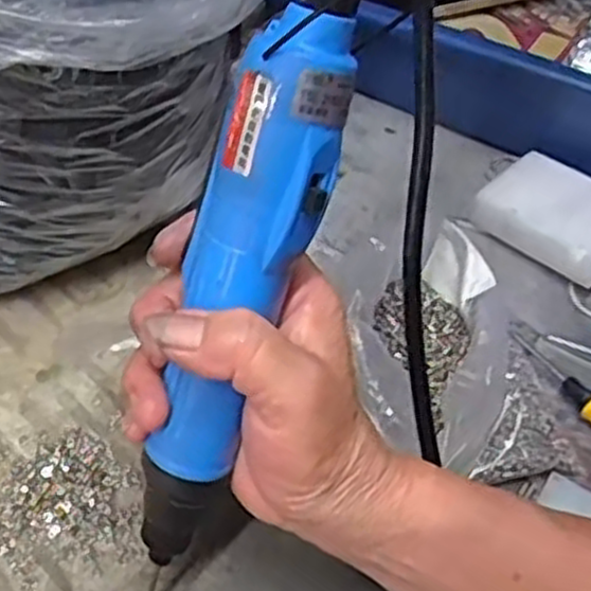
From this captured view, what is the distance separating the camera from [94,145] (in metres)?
0.349

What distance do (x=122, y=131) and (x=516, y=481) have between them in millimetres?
235

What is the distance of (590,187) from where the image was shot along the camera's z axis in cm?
47.2

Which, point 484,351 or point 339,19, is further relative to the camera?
point 484,351

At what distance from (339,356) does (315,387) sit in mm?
27

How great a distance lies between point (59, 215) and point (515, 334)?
24.0 cm

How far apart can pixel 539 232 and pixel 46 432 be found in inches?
10.98

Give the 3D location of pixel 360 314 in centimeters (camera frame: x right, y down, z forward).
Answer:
(2.9, 0.8, 38.5)

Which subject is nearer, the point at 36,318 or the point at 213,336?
the point at 213,336

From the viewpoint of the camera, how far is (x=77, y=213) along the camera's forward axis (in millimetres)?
382

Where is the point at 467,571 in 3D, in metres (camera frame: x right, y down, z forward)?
(0.057, 0.092, 0.293)

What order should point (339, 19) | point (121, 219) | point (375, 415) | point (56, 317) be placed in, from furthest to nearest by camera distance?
point (56, 317) > point (121, 219) > point (375, 415) > point (339, 19)

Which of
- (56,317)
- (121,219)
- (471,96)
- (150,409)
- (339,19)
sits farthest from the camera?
(471,96)

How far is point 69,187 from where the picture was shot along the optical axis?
0.366 metres

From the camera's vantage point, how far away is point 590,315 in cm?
45.4

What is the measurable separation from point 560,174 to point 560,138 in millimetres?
34

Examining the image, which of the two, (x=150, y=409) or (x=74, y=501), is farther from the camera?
(x=74, y=501)

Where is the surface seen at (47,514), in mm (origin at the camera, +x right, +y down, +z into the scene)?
(-113, 99, 373)

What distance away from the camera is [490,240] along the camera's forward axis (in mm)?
485

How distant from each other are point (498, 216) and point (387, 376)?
0.477ft

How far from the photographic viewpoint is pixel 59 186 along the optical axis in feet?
1.195

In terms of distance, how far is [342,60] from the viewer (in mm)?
239

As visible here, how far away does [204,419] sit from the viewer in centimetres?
29.2
